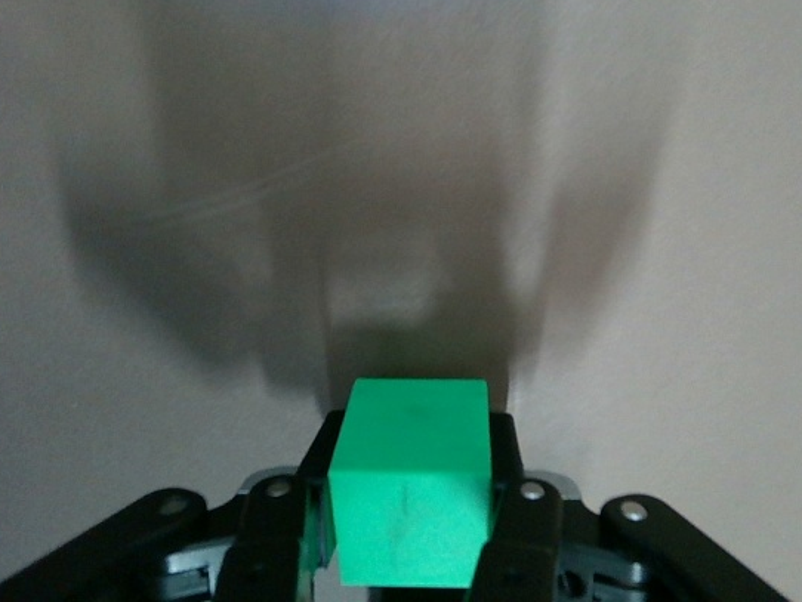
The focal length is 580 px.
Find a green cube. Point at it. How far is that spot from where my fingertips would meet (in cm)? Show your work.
Where the fingertips would meet: at (419, 470), depth ≈ 16.4 cm
Green cube: at (410, 469), depth ≈ 11.8 cm
Ahead = object depth - fingertip depth = 11.8 - 16.4 = -4.6 cm
Right of the fingertips ≈ 0.1 cm
Down from the fingertips ≈ -1.8 cm
Straight-line distance = √(ahead² + right² + down²) = √((-4.6)² + 0.1² + (-1.8)²) = 4.9 cm
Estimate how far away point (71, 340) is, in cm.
15.5
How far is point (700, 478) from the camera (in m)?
0.181
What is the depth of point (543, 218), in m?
0.145
